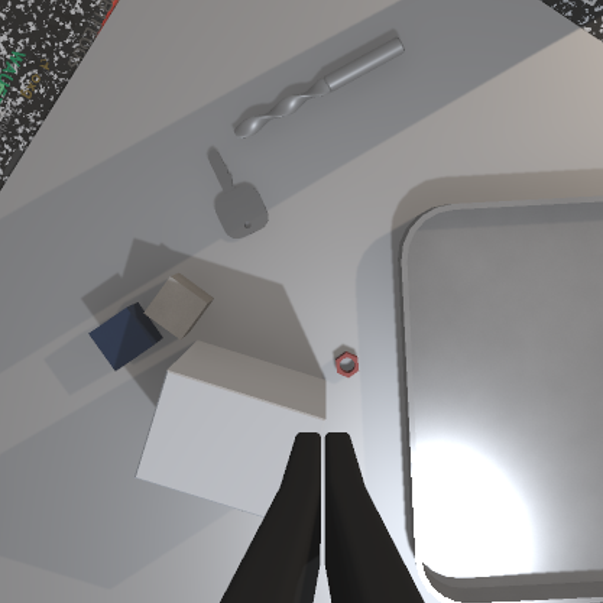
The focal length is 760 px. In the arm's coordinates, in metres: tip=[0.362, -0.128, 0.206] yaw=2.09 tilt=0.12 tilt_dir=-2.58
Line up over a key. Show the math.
Key: at (237, 203)
Spot straight below the gripper: (325, 303)
Gap right in the image ~ -0.051 m
Gap up in the image ~ 0.058 m
Image right, in the arm's axes = (cos(yaw), sin(yaw)) = (cos(2.09), sin(2.09)) = (-0.496, 0.868)
Image up, in the arm's axes = (-sin(yaw), cos(yaw)) = (-0.868, -0.496)
Move = gap right * image right + gap up * image up = -0.051 * (-0.496, 0.868) + 0.058 * (-0.868, -0.496) = (-0.025, -0.073) m
Goal = tip + move = (0.362, -0.128) + (-0.025, -0.073) = (0.337, -0.201) m
Distance to move = sqrt((-0.025)**2 + (-0.073)**2) = 0.077 m
Lined up before moving (within 0.02 m)? 0.077 >= 0.02, so no
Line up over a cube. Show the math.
Cube: at (178, 305)
Spot straight below the gripper: (325, 303)
Gap right in the image ~ -0.081 m
Gap up in the image ~ 0.001 m
Image right, in the arm's axes = (cos(yaw), sin(yaw)) = (cos(2.09), sin(2.09)) = (-0.496, 0.868)
Image up, in the arm's axes = (-sin(yaw), cos(yaw)) = (-0.868, -0.496)
Move = gap right * image right + gap up * image up = -0.081 * (-0.496, 0.868) + 0.001 * (-0.868, -0.496) = (0.039, -0.071) m
Goal = tip + move = (0.362, -0.128) + (0.039, -0.071) = (0.401, -0.199) m
Distance to move = sqrt(0.039**2 + (-0.071)**2) = 0.081 m
Lined up before moving (within 0.02 m)? 0.081 >= 0.02, so no
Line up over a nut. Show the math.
Nut: at (347, 372)
Spot straight below the gripper: (325, 303)
Gap right in the image ~ 0.014 m
Gap up in the image ~ -0.040 m
Image right, in the arm's axes = (cos(yaw), sin(yaw)) = (cos(2.09), sin(2.09)) = (-0.496, 0.868)
Image up, in the arm's axes = (-sin(yaw), cos(yaw)) = (-0.868, -0.496)
Move = gap right * image right + gap up * image up = 0.014 * (-0.496, 0.868) + (-0.040) * (-0.868, -0.496) = (0.028, 0.032) m
Goal = tip + move = (0.362, -0.128) + (0.028, 0.032) = (0.390, -0.096) m
Distance to move = sqrt(0.028**2 + 0.032**2) = 0.043 m
Lined up before moving (within 0.02 m)? 0.043 >= 0.02, so no
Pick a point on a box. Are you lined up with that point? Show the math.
Box: at (229, 427)
Spot straight below the gripper: (325, 303)
Gap right in the image ~ -0.046 m
Gap up in the image ~ -0.050 m
Image right, in the arm's axes = (cos(yaw), sin(yaw)) = (cos(2.09), sin(2.09)) = (-0.496, 0.868)
Image up, in the arm's axes = (-sin(yaw), cos(yaw)) = (-0.868, -0.496)
Move = gap right * image right + gap up * image up = -0.046 * (-0.496, 0.868) + (-0.050) * (-0.868, -0.496) = (0.066, -0.015) m
Goal = tip + move = (0.362, -0.128) + (0.066, -0.015) = (0.428, -0.143) m
Distance to move = sqrt(0.066**2 + (-0.015)**2) = 0.068 m
Lined up (within 0.02 m)? 0.068 >= 0.02, so no
